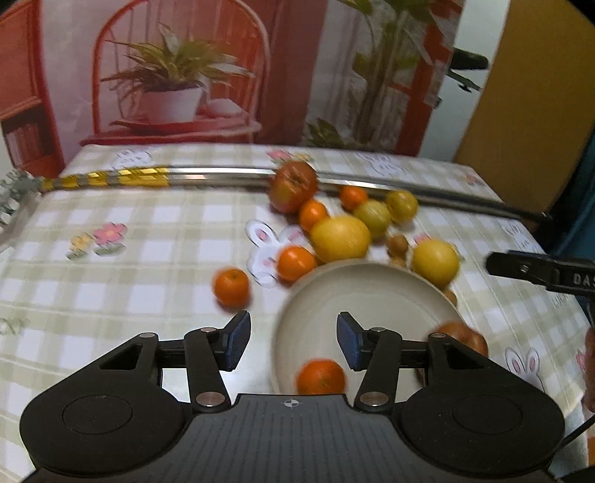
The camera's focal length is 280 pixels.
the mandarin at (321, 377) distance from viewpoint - 7 in
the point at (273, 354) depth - 8 in
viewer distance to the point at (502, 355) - 9 in
